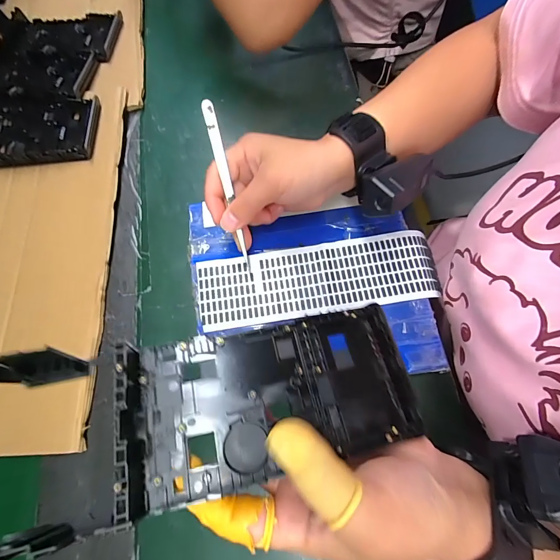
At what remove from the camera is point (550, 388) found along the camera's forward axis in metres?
0.168

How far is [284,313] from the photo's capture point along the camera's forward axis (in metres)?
0.268

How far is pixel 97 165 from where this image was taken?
1.072 feet

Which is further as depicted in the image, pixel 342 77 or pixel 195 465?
pixel 342 77

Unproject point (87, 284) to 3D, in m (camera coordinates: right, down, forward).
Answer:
(-0.179, 0.004, 0.288)

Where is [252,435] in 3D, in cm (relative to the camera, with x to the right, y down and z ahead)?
(-1.4, 7.7, 15.4)

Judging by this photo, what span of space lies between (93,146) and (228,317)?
244mm

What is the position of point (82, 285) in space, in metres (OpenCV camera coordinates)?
(-0.184, 0.005, 0.288)

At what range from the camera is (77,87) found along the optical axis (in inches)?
13.70

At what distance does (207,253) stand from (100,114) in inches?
8.66

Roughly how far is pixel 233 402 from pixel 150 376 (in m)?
0.045

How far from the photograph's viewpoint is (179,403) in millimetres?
156

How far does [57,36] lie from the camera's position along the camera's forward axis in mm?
404

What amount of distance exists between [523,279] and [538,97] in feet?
0.501

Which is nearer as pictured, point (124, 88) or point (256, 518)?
point (256, 518)

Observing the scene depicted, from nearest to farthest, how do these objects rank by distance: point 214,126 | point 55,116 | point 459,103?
point 214,126 < point 459,103 < point 55,116

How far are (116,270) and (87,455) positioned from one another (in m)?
0.158

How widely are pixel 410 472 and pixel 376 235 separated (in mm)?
199

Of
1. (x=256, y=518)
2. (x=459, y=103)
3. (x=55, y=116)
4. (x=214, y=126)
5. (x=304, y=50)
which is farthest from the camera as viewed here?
(x=304, y=50)

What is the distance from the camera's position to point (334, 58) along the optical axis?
1.266 feet

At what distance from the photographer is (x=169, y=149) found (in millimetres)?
347

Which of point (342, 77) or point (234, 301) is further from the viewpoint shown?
point (342, 77)

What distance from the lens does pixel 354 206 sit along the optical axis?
30.3 centimetres
